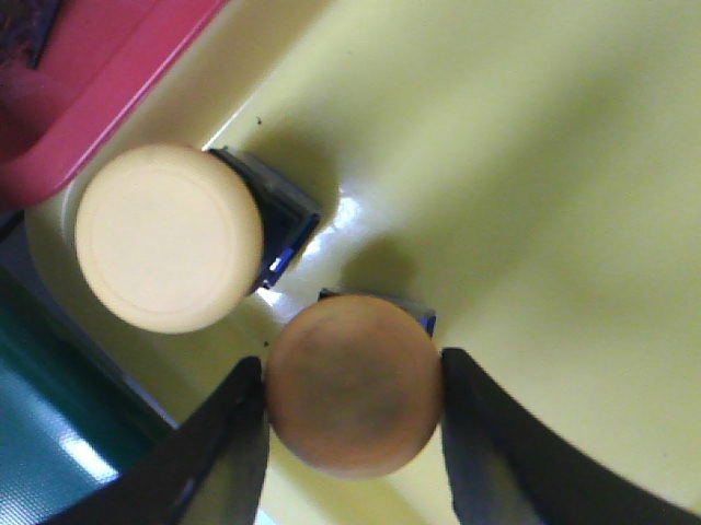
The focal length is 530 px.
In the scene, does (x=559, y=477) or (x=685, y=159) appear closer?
(x=559, y=477)

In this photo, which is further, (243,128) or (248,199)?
(243,128)

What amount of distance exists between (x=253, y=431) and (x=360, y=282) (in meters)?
0.088

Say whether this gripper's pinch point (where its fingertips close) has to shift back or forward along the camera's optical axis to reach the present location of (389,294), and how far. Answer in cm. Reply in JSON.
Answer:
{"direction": "forward", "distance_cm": 6.2}

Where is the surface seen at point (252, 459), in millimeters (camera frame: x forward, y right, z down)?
(96, -18, 37)

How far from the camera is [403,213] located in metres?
0.175

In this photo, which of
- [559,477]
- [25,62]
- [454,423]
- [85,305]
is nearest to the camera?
[559,477]

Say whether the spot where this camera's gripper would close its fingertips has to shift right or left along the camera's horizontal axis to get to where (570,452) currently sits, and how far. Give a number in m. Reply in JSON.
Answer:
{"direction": "right", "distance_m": 0.030}

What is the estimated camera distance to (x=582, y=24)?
6.44 inches

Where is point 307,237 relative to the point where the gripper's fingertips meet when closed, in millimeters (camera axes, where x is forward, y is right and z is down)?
(48, -15, -36)

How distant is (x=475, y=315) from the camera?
17.6cm

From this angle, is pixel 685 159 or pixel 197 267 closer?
pixel 197 267

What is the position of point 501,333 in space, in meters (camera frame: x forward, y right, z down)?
(0.176, 0.048, 0.027)

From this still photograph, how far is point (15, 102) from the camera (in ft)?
0.592

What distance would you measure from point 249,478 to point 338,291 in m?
0.092

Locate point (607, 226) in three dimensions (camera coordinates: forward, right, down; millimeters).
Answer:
(169, 79, -7)

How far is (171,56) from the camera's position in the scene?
0.150 metres

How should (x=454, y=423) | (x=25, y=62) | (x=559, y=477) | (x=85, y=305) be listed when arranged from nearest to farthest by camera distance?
(x=559, y=477) → (x=454, y=423) → (x=85, y=305) → (x=25, y=62)

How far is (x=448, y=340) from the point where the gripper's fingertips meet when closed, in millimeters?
68

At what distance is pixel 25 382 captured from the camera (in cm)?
12.4

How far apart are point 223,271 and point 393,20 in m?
0.106

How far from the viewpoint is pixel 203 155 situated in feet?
0.351

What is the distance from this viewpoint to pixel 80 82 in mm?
179

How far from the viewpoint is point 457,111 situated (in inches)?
6.69

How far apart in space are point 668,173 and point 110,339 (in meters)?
0.175

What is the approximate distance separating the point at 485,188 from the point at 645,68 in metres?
0.058

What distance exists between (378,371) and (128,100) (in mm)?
106
